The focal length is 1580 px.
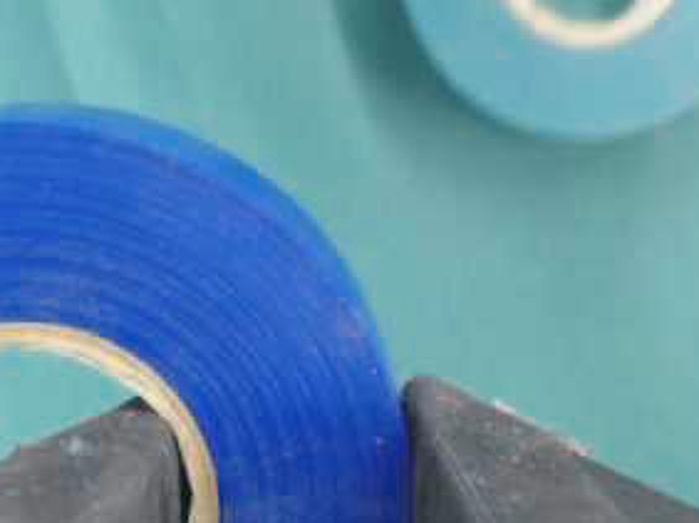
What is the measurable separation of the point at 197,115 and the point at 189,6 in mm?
21

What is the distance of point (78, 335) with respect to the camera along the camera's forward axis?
0.139 metres

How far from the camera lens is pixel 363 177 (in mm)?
316

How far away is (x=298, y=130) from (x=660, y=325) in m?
0.083

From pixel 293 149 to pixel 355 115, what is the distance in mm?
14

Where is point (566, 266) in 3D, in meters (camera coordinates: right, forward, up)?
(0.043, 0.319, -0.001)

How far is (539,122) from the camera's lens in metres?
0.298

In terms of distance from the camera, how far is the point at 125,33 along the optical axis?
0.312 meters

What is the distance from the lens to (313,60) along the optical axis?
0.314 meters

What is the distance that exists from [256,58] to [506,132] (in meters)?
0.052

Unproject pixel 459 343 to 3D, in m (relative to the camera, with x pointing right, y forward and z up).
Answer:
(0.022, 0.320, -0.017)

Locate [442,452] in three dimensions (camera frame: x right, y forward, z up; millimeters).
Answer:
(8, 129, -16)

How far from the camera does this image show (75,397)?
0.317 m

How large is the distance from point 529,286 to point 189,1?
88 mm

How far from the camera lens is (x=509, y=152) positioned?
31.7 centimetres

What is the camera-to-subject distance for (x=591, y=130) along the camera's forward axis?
11.78 inches

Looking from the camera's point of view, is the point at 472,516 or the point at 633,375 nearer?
the point at 472,516

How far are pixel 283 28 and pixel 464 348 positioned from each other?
7.3 cm

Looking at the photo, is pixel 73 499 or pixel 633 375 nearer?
pixel 73 499

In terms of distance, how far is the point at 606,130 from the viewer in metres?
0.299

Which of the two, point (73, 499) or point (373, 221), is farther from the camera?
point (373, 221)
